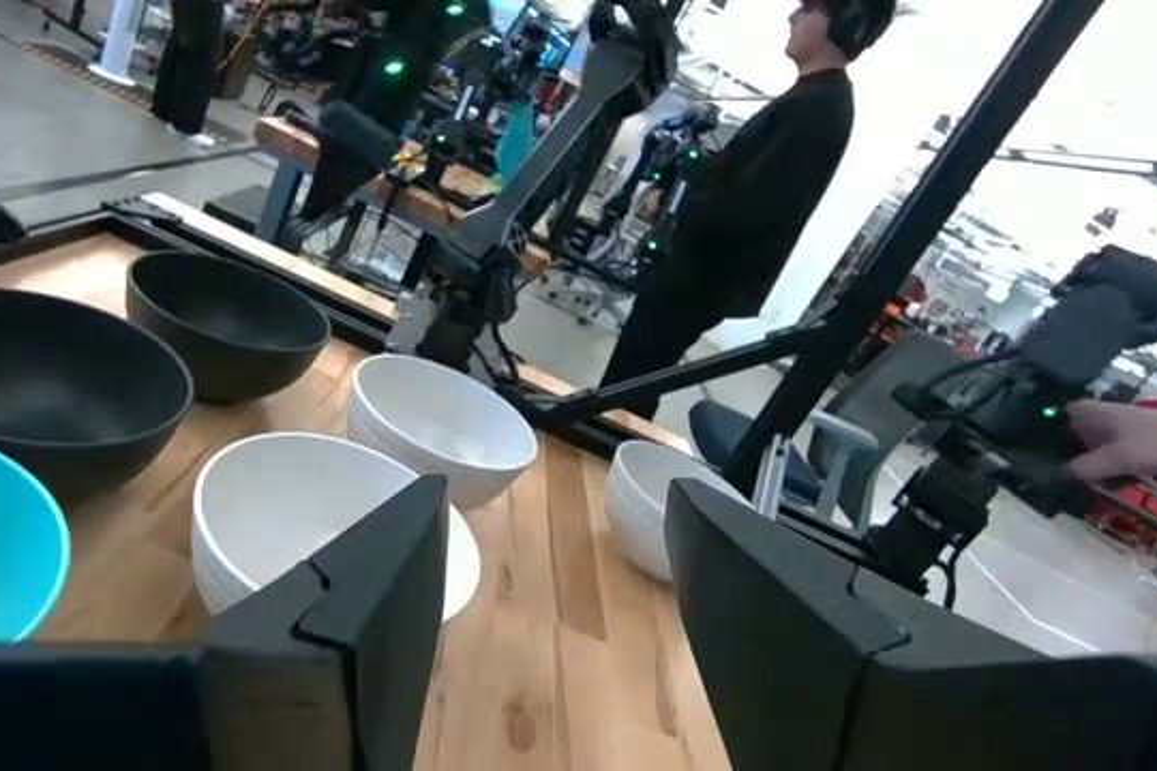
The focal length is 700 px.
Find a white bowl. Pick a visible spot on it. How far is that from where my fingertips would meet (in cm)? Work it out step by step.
Where the fingertips would meet: at (570, 512), depth: about 11.0 cm
White bowl: at (431, 418), depth: about 58.9 cm
Ahead = object depth - fingertip depth = 58.9 - 11.0 = 47.9 cm
Right of the fingertips: about -7.3 cm
Down from the fingertips: about 0.4 cm
Total distance = sqrt(ahead^2 + right^2 + down^2) = sqrt(47.9^2 + (-7.3)^2 + 0.4^2) = 48.5 cm
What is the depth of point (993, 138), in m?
0.622
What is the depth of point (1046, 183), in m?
4.162
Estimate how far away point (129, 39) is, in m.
4.784
